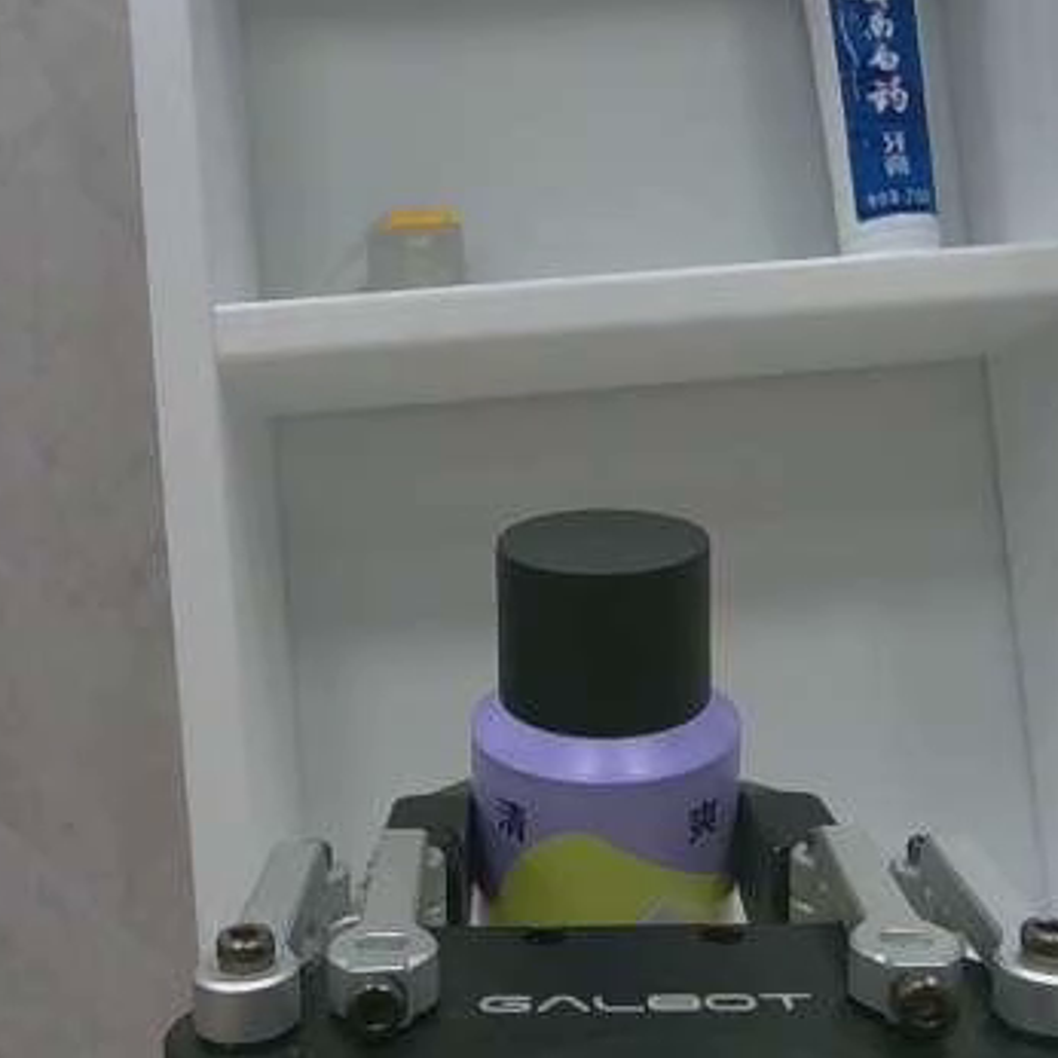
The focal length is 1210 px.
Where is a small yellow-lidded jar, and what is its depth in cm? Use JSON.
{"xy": [414, 249], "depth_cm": 40.9}
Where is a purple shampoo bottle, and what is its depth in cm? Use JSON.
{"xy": [600, 710], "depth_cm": 17.9}
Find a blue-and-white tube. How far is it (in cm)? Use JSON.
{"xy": [873, 7], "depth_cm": 40.0}
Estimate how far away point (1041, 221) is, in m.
0.382
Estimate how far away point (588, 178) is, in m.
0.445
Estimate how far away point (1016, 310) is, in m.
0.376
